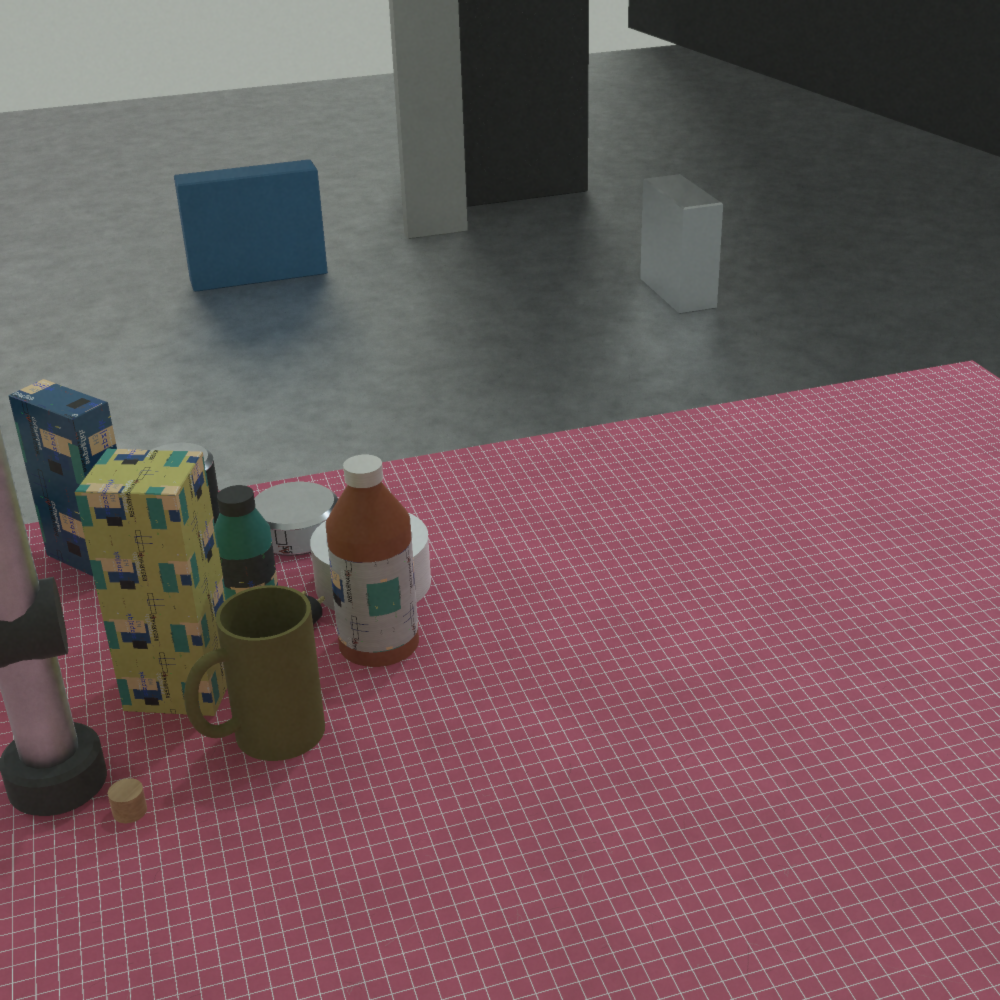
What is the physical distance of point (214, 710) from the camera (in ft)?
3.421

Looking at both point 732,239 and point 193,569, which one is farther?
point 732,239

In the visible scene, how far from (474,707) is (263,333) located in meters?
2.316

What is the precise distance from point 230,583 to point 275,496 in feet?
0.534

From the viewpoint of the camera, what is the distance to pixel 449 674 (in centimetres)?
108.1

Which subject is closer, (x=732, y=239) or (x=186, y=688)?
(x=186, y=688)

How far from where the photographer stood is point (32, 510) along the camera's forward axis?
2.533m

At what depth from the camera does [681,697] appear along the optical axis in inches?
41.27

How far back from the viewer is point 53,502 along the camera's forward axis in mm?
1200

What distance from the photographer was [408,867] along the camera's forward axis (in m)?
0.903

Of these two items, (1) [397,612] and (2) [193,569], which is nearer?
(2) [193,569]

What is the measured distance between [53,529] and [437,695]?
0.414 m

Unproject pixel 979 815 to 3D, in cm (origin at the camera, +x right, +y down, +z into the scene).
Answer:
(33.4, 22.0, 93.0)

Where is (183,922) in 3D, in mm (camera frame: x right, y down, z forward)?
(-206, 275, 867)

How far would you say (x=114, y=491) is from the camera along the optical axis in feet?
3.104

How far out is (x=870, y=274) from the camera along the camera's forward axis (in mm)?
3441

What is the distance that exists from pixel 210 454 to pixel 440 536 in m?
0.232
